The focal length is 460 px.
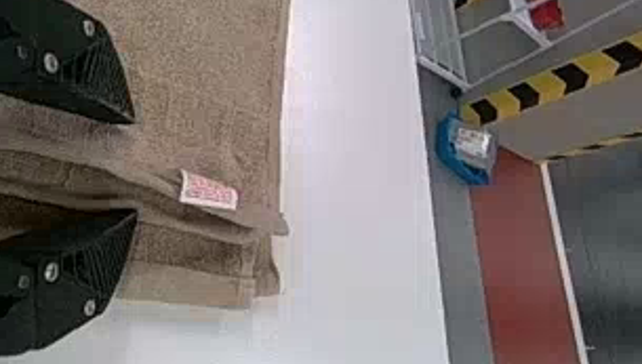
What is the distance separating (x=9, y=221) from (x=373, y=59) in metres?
0.289

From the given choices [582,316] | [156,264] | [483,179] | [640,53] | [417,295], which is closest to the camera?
[156,264]

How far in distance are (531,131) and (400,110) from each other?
215.1 centimetres

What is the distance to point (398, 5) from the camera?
43.2 centimetres

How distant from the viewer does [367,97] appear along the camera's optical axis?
35.8 cm

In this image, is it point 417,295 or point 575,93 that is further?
point 575,93

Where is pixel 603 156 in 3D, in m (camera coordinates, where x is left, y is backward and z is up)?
(-2.251, -3.773, 0.206)

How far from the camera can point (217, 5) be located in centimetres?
27.1

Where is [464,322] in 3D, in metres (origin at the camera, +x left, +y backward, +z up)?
(-0.541, -1.792, -0.535)

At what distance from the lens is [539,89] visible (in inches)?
77.52

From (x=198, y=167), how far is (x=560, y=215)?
295.9cm

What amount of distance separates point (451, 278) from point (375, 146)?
1590 mm

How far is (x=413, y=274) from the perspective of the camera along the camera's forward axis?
33.5 centimetres

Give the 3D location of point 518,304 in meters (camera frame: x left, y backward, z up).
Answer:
(-0.888, -2.132, -0.549)

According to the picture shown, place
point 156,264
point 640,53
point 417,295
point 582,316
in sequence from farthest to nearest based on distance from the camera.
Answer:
point 582,316 → point 640,53 → point 417,295 → point 156,264

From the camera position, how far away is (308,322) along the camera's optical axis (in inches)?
10.27

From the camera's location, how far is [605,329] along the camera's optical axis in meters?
2.779

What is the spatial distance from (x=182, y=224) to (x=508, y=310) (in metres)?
2.112

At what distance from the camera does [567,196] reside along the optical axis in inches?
115.85

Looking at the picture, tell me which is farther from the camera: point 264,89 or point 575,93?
point 575,93

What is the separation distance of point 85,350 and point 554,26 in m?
2.016

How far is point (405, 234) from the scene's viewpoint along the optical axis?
342 mm
